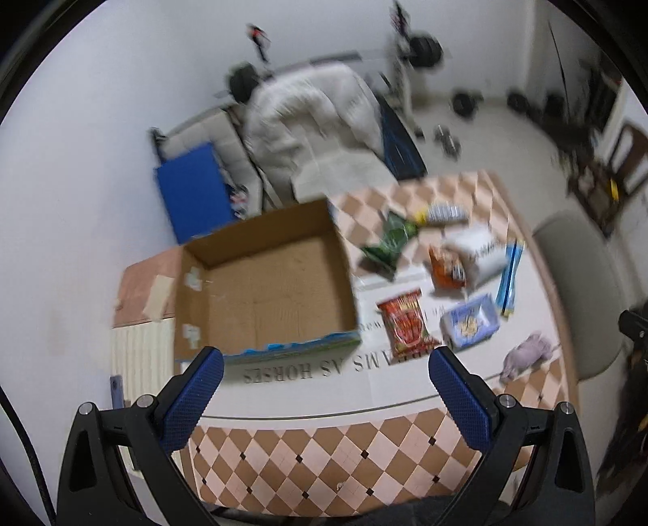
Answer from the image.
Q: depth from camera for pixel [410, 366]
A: 41.7 cm
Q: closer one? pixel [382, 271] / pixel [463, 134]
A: Pixel [382, 271]
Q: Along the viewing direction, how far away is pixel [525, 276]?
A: 41.0 cm
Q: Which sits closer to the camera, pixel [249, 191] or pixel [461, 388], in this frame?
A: Pixel [461, 388]
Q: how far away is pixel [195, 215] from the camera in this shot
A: 98.3 cm
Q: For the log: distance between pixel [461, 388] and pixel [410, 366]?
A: 37.7 cm
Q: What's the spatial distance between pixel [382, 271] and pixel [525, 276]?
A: 32.8 cm
